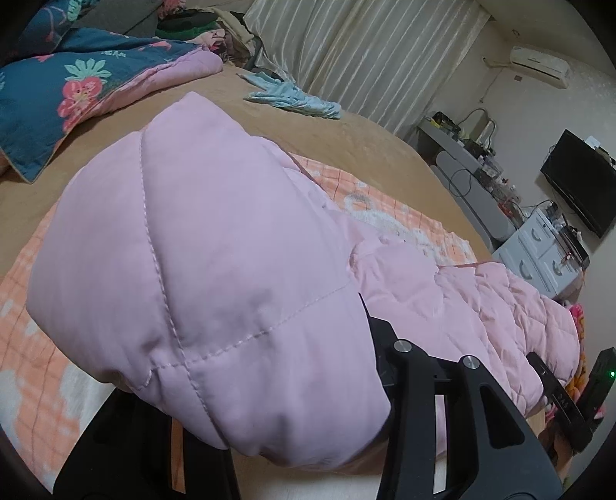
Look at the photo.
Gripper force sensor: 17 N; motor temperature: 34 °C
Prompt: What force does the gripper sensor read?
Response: 17 N

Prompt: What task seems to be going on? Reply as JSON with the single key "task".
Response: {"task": "handling or folding a pink quilted item on a bed"}

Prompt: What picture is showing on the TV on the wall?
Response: None, its screen is black

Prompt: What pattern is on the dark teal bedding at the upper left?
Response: Pink flowers with green leaves

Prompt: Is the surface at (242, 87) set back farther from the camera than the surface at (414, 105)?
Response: No

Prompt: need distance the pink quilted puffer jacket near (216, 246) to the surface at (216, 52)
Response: 202 cm

